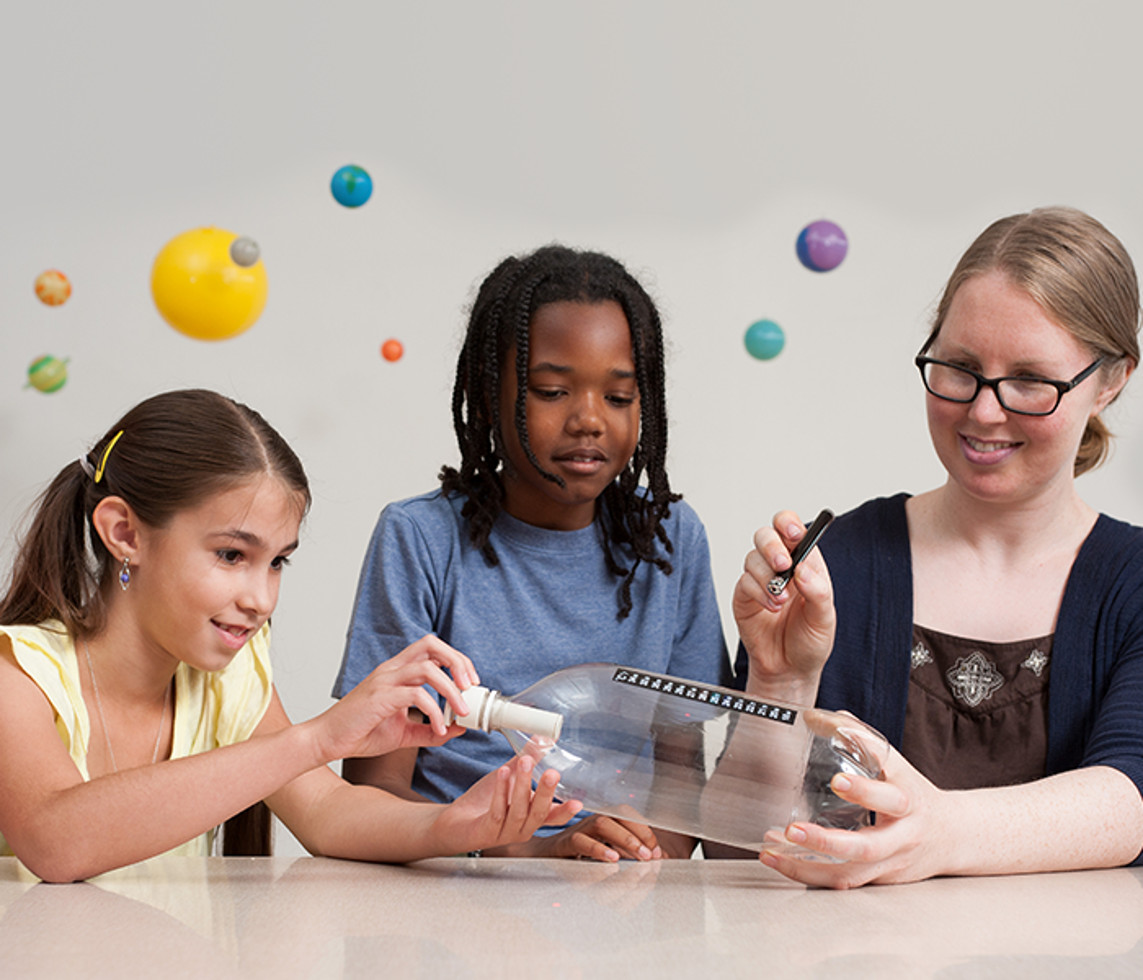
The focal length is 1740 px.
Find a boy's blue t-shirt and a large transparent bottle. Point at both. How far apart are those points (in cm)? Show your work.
Boy's blue t-shirt: at (523, 611), depth ≈ 149.4 cm
Large transparent bottle: at (684, 752), depth ≈ 123.1 cm
Offset in the image plane ≈ 14.6 cm
Depth offset = 149.4 − 123.1 = 26.3 cm
Straight-line distance = √(offset in the image plane² + depth offset²) = √(14.6² + 26.3²) = 30.1 cm
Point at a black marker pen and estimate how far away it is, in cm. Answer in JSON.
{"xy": [800, 552], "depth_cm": 126.9}
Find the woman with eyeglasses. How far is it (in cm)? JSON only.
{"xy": [985, 590], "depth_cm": 142.3}
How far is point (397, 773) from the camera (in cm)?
141.8
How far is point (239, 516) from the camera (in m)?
1.315
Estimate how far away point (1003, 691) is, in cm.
138.0
